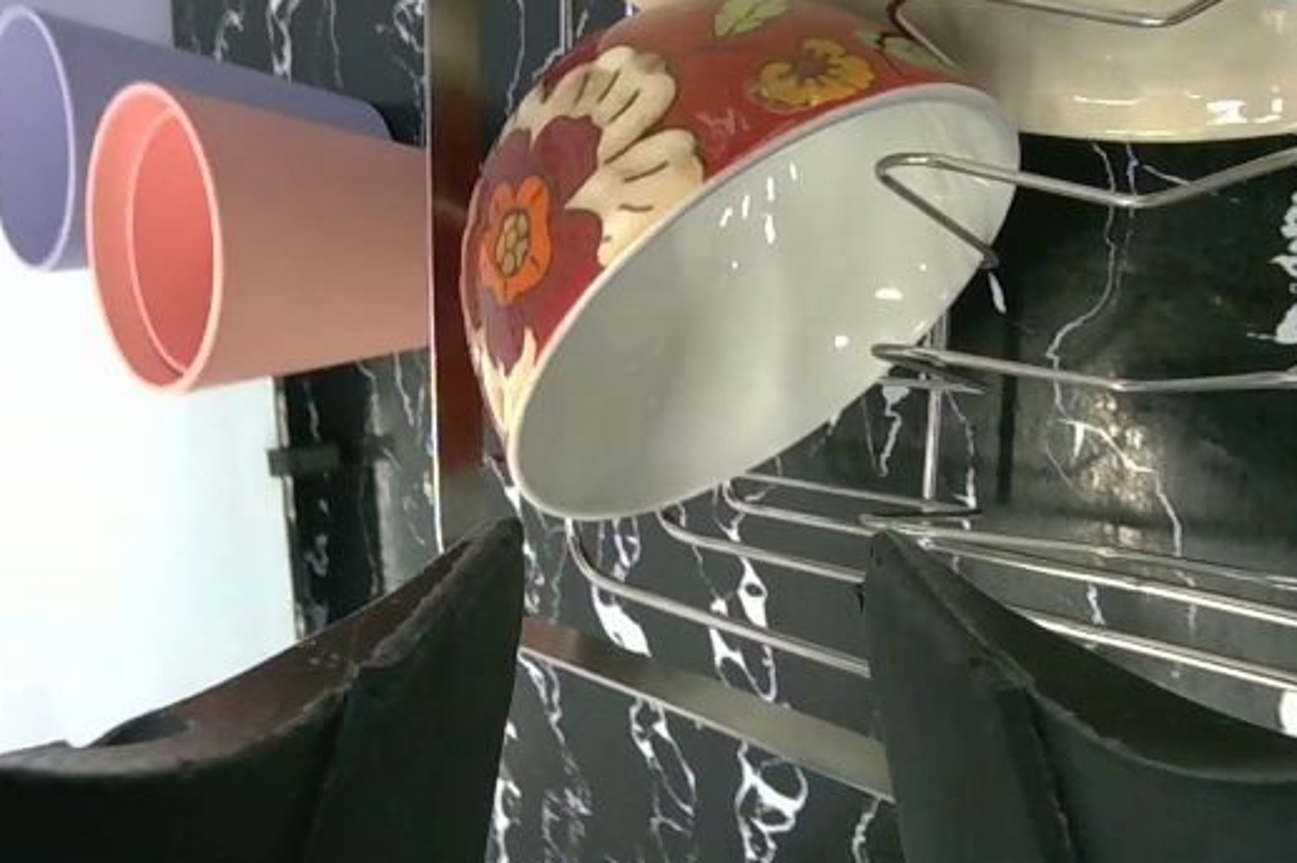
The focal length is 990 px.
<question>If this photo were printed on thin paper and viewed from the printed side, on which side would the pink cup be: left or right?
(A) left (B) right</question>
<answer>A</answer>
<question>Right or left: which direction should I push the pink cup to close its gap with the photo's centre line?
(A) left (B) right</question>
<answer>B</answer>
